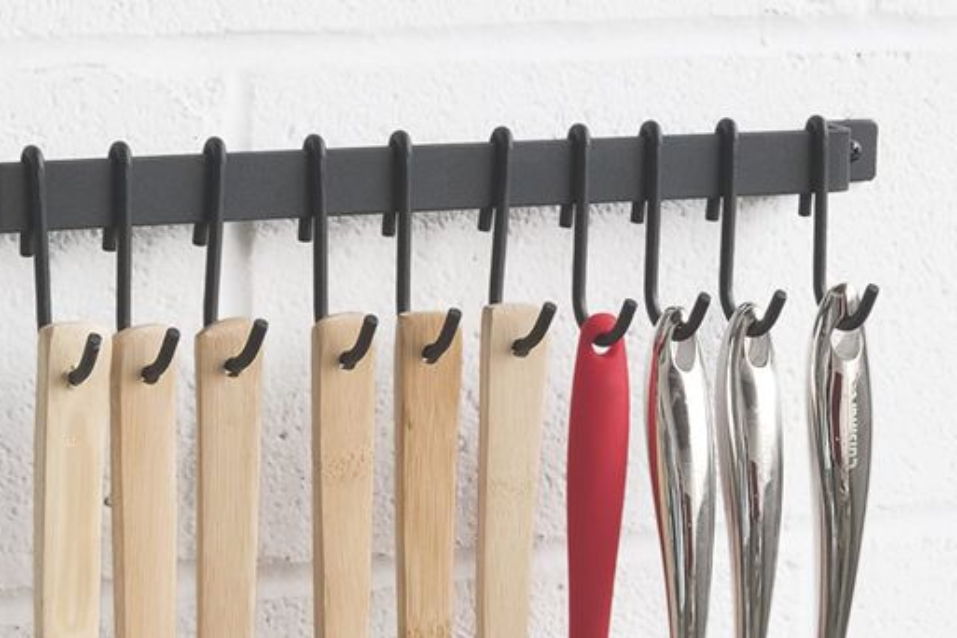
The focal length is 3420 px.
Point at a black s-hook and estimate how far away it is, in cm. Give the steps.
Location: (124, 258)
Edge pixels: (110, 144), (152, 383)
Size in the image = sqrt((152 - 110)^2 + (383 - 144)^2) = 243 px
True size: about 8.7 cm
Distance from the camera = focal length * true size / size in the image = 3420 * 8.7 / 243 = 122.4 cm
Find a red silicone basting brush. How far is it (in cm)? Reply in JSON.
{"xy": [590, 584], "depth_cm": 131.4}
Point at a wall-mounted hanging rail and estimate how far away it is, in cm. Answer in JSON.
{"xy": [357, 180], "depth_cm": 126.5}
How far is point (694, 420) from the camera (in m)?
1.28
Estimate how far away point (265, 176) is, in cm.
124.8
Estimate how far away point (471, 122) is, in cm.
130.9
